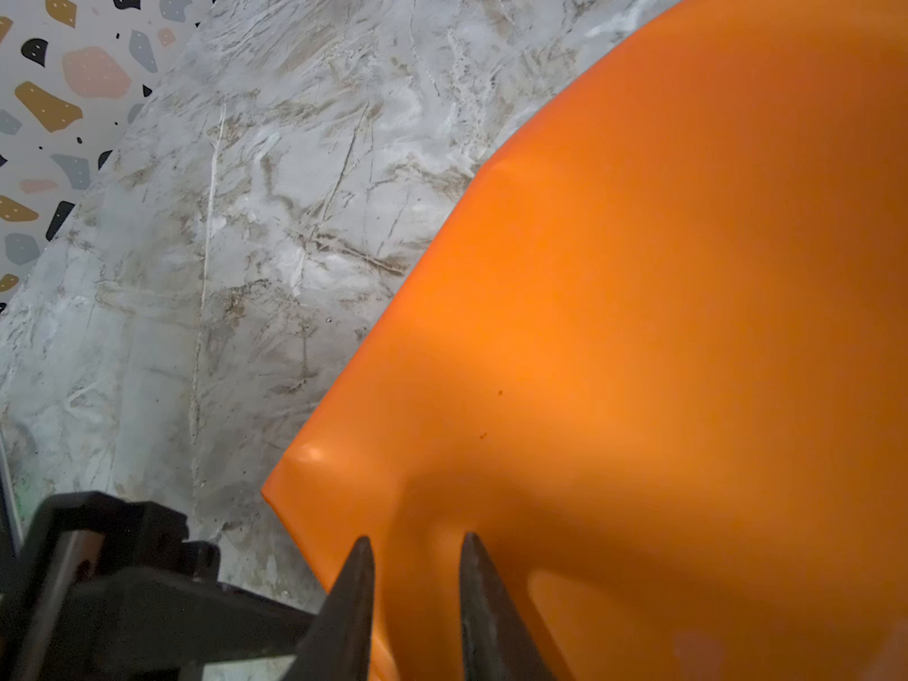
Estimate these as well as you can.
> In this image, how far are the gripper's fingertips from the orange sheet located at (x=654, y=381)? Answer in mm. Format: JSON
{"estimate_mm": 67}
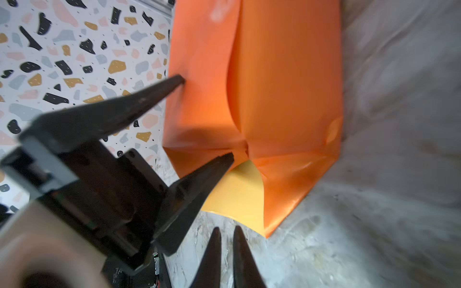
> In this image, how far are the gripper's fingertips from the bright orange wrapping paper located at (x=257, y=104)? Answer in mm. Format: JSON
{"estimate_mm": 72}
